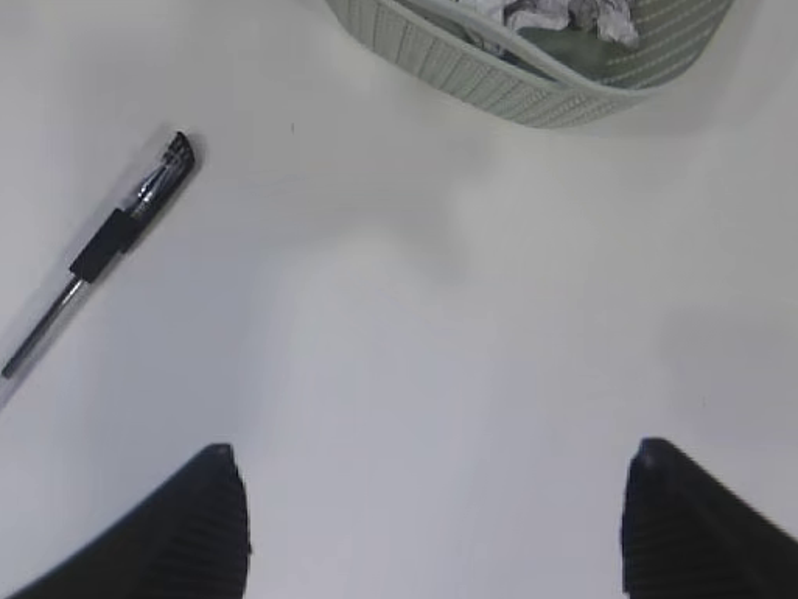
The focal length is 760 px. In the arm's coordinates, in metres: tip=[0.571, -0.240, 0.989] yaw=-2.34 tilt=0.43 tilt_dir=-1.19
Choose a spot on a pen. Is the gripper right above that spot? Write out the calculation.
Pen: at (73, 287)
Going straight down, the gripper lands at: (337, 347)
Error right in the picture ≈ -0.099 m
Error up in the picture ≈ 0.026 m
Picture right, in the arm's axes = (cos(yaw), sin(yaw)) = (cos(-2.34), sin(-2.34)) = (-0.696, -0.718)
Picture up, in the arm's axes = (-sin(yaw), cos(yaw)) = (0.718, -0.696)
Move = error right × picture right + error up × picture up = -0.099 × (-0.696, -0.718) + 0.026 × (0.718, -0.696) = (0.088, 0.053) m
Goal = tip + move = (0.571, -0.240) + (0.088, 0.053) = (0.659, -0.187) m
Distance to move = √(0.088² + 0.053²) = 0.103 m
Lined up (within 0.02 m)? 0.103 ≥ 0.02, so no
